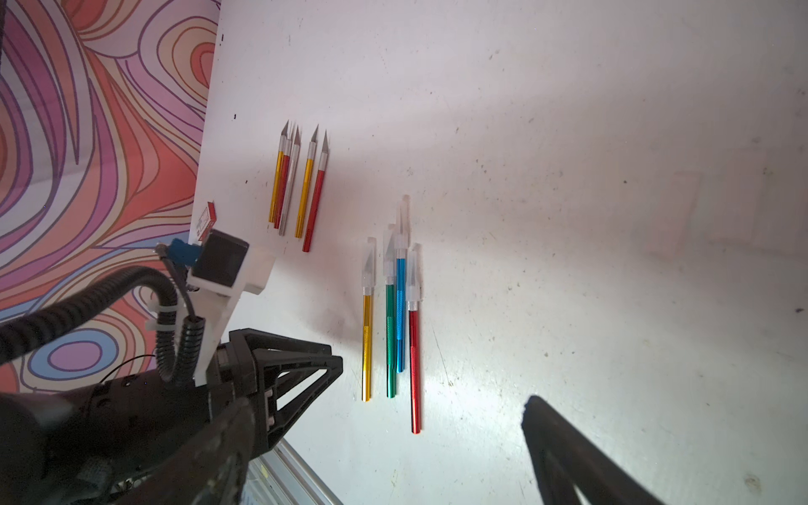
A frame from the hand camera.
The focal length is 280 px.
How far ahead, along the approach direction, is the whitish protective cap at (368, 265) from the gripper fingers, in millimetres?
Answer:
About 189 millimetres, forward only.
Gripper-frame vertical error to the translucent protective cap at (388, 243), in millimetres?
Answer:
Shift 27 millimetres down.
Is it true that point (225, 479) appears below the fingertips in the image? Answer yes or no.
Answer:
Yes.
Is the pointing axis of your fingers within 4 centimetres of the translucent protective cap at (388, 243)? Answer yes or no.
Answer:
Yes
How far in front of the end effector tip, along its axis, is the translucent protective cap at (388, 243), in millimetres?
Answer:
186 millimetres forward.
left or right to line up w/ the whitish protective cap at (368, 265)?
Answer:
The answer is left.
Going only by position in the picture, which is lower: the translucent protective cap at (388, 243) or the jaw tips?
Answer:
In the picture, the jaw tips appear lower than the translucent protective cap at (388, 243).
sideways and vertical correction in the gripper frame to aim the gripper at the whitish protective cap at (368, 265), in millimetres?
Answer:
Move 24 millimetres left and 52 millimetres down.
